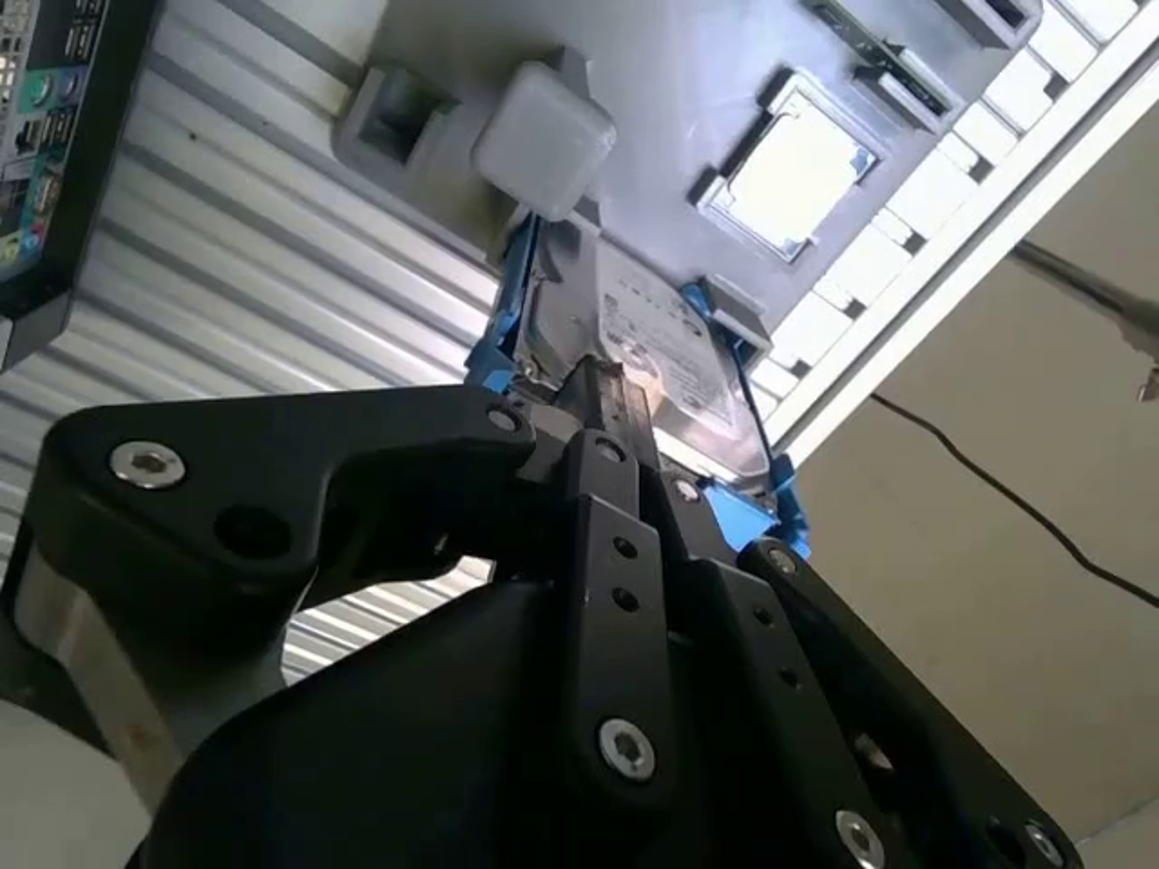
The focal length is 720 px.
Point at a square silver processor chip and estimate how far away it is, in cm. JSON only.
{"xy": [806, 162], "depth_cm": 29.4}
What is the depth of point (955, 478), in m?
1.42
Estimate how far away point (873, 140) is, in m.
0.29
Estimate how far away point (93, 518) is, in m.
0.07
